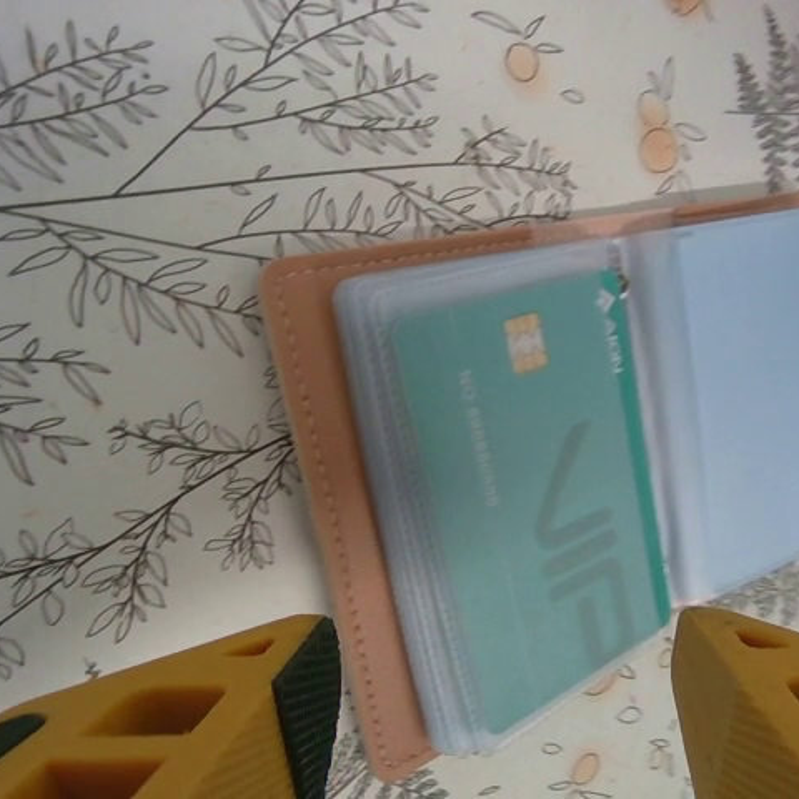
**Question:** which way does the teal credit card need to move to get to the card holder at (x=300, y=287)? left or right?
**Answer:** left

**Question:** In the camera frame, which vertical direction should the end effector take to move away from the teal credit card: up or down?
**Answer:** down

